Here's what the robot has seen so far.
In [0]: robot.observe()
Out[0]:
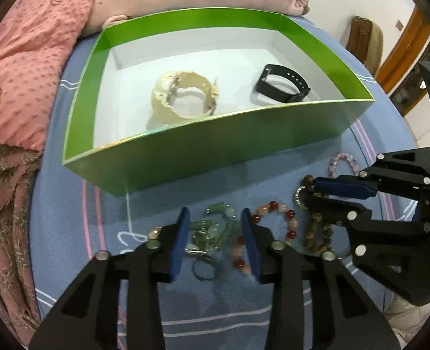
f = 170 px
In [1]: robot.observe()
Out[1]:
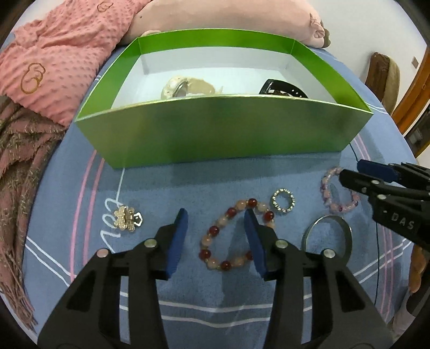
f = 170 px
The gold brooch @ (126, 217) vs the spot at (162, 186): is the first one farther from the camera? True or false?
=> False
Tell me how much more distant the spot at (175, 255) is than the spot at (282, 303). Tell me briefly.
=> About 3.8 cm further away.
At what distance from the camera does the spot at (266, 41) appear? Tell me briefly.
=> 21.0 cm from the camera.
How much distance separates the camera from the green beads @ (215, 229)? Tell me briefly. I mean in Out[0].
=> Maybe 13.3 cm.
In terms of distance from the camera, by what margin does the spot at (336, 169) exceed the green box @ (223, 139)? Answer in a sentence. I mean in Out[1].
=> Depth difference is 2.5 cm.
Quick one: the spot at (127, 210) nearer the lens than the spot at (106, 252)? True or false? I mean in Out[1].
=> False
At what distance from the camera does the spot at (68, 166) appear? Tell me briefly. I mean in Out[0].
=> Close to 7.0 cm.
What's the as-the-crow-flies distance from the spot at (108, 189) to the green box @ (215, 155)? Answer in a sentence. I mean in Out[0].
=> The distance is about 8.8 cm.
